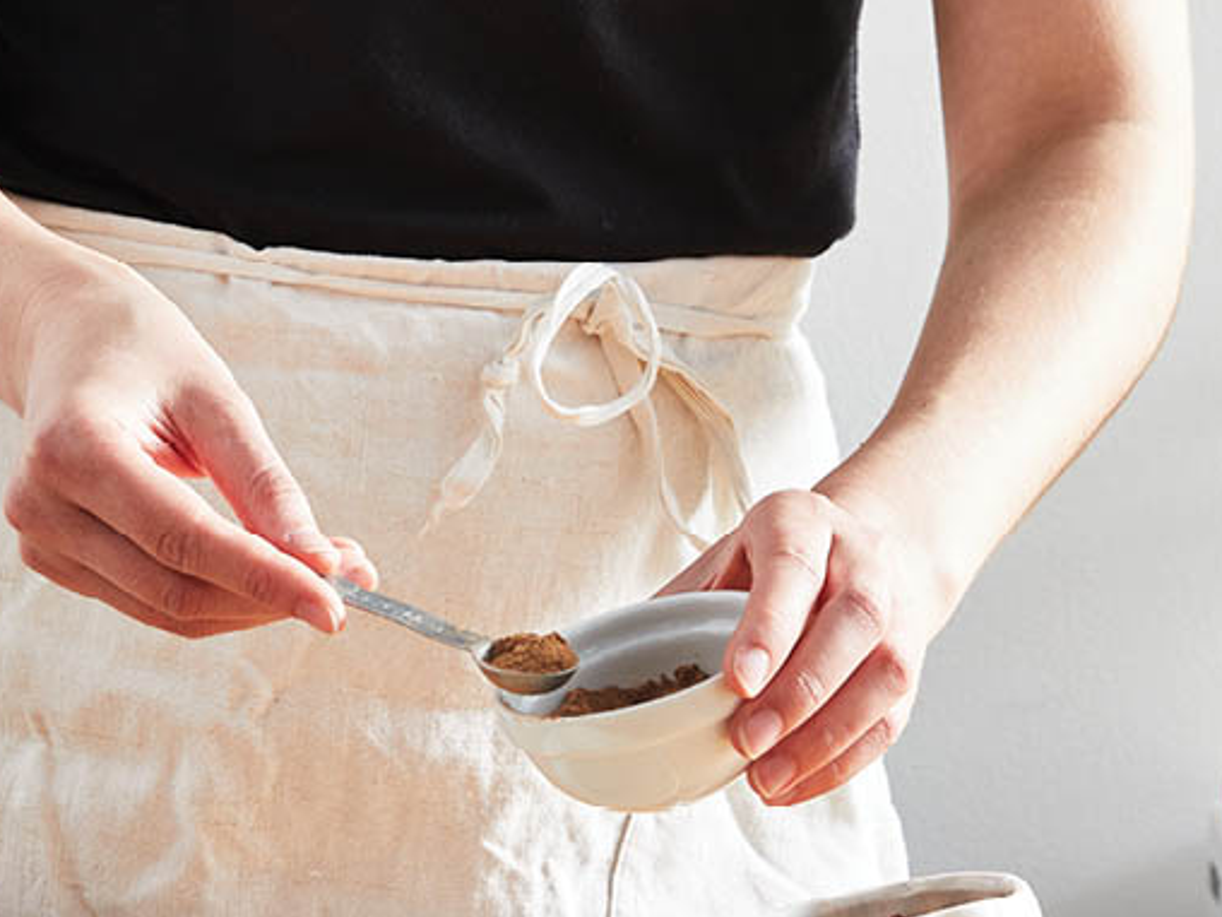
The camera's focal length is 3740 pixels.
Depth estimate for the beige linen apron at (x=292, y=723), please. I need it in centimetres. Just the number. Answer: 147
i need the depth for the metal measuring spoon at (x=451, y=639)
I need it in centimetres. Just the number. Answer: 128
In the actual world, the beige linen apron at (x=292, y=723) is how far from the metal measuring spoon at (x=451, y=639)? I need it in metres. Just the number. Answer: 0.21
